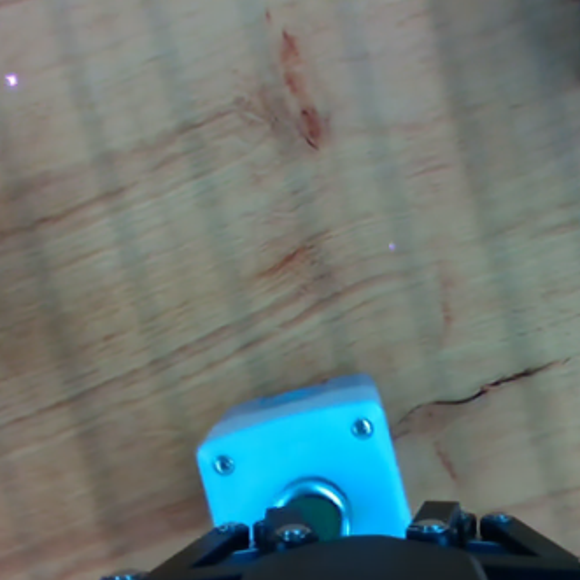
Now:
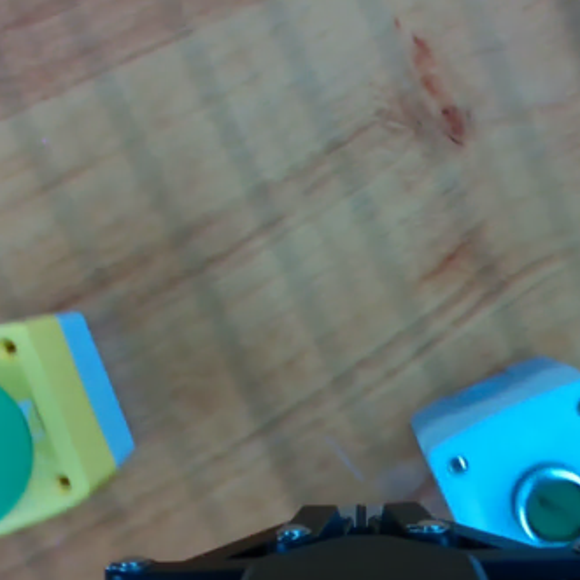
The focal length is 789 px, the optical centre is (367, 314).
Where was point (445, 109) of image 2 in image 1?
[305, 110]
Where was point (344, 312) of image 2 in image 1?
[172, 295]
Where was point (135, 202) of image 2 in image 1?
out of view
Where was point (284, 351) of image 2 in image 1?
[105, 324]
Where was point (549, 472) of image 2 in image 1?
[312, 486]
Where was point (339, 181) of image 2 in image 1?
[186, 163]
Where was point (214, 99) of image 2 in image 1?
[72, 59]
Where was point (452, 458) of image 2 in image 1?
[220, 457]
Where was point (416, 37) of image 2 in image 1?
[285, 33]
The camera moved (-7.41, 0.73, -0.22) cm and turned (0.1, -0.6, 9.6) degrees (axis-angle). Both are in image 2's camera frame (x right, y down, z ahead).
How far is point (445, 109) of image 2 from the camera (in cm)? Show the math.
Same point in image 1: (305, 110)
Lens distortion: small
Without the rotation = (305, 110) rotated by (-0.1, 0.6, -9.6) degrees = (280, 124)
Shift in x = 280 - 445 = -165 px
Pixels from centre = 280 - 367 = -87 px
Depth = (focal length * move right - pixels from centre * move ahead) / shift = (789 * (-7.41) - (-87) * (-0.22)) / (-165) = (-5846.49 - 19.14) / (-165) = -5865.63 / (-165) = 35.5 cm
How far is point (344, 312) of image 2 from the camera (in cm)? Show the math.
Same point in image 1: (172, 295)
Lens distortion: small
Without the rotation = (172, 295) rotated by (-0.1, 0.6, -9.6) degrees = (180, 328)
Shift in x = 180 - 344 = -164 px
Pixels from centre = 180 - 367 = -187 px
Depth = (focal length * move right - pixels from centre * move ahead) / shift = (789 * (-7.41) - (-187) * (-0.22)) / (-164) = (-5846.49 - 41.14) / (-164) = -5887.63 / (-164) = 35.9 cm
